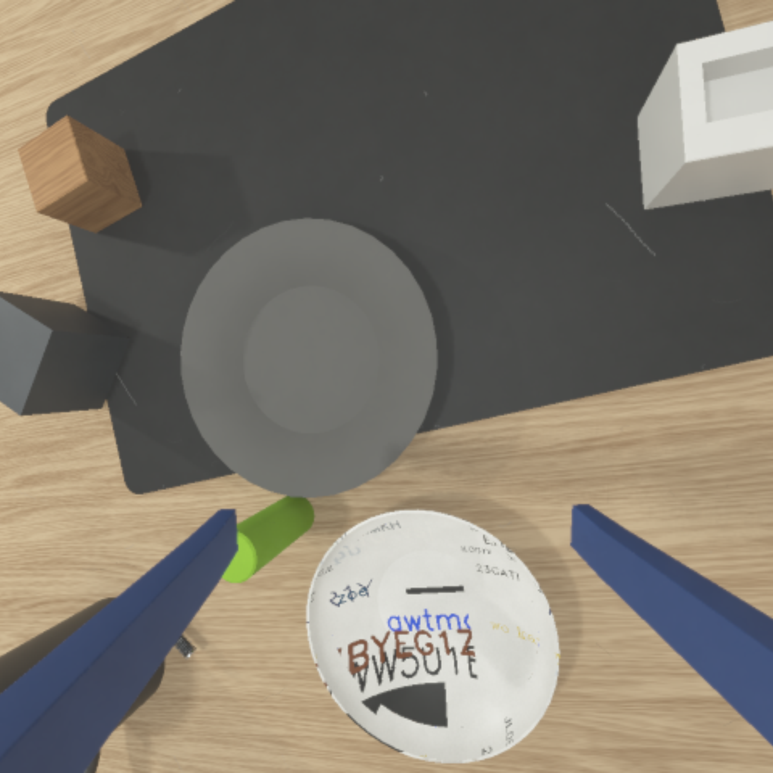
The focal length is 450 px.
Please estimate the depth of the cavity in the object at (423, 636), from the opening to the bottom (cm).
2.7
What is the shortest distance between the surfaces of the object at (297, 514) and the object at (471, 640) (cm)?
1.8
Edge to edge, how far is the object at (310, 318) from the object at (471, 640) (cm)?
1.7
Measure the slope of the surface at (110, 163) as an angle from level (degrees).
90
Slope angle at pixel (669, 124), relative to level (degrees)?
90
